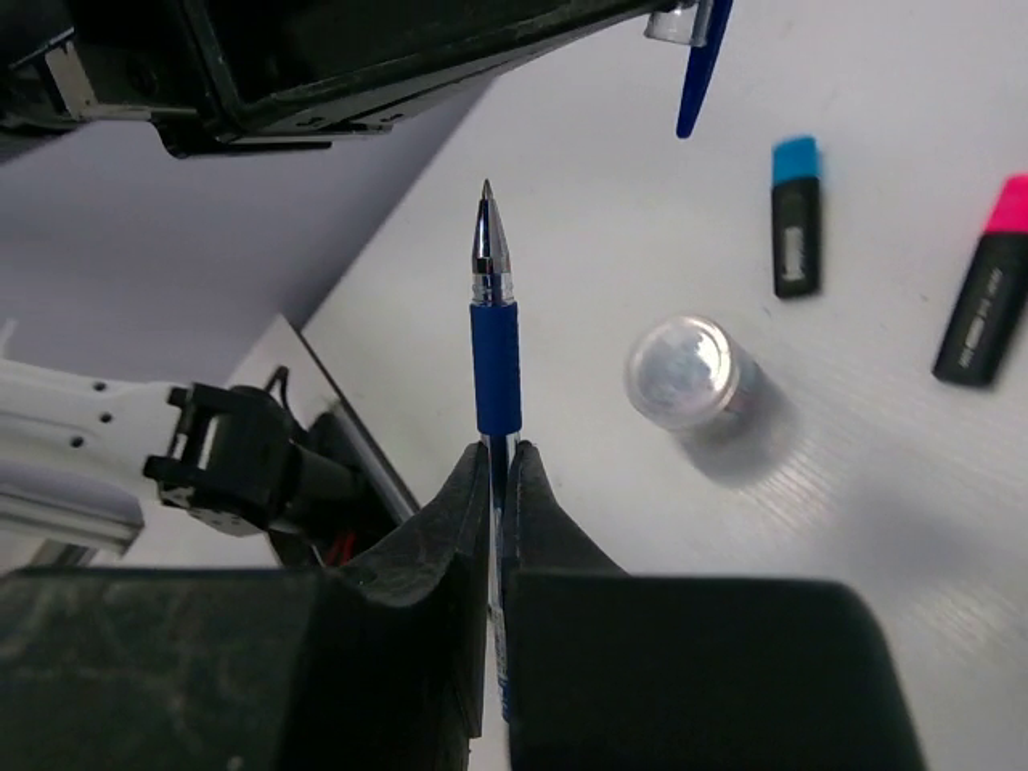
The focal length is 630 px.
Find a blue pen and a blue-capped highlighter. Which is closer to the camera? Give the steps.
Blue pen: at (493, 309), depth ≈ 12.9 cm
Blue-capped highlighter: at (797, 164), depth ≈ 36.8 cm
Depths: 12.9 < 36.8
Answer: blue pen
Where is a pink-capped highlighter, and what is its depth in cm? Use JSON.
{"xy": [993, 293], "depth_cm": 28.0}
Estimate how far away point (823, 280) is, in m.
0.345
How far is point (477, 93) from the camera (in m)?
0.697
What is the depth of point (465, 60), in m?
0.106
